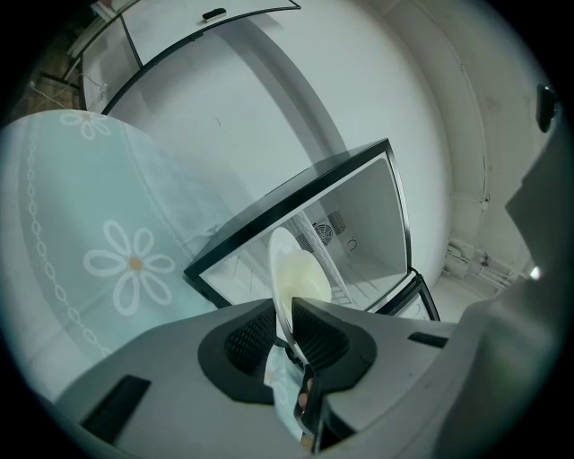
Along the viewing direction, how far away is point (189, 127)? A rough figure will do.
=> 57 cm.
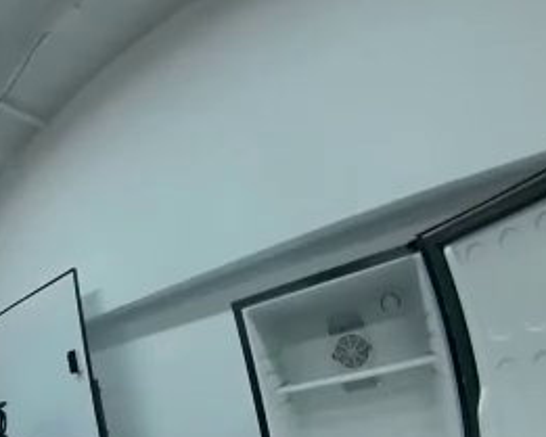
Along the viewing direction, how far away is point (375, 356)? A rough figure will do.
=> 77 cm.
